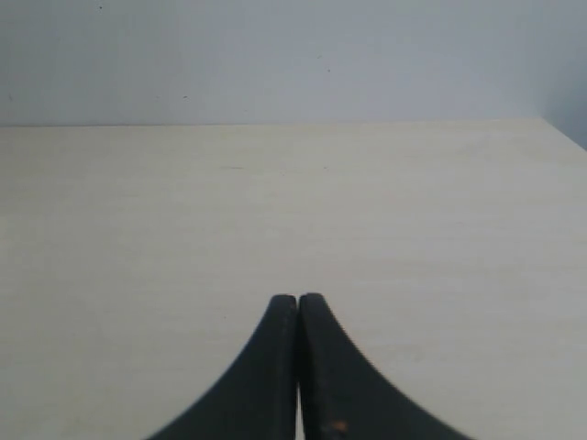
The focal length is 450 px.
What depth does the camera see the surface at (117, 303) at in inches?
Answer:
14.5 inches
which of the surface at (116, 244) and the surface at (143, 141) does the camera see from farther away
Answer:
The surface at (143, 141)
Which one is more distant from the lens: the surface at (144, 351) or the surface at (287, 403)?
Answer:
The surface at (144, 351)
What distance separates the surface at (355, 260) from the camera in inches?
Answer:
16.2 inches
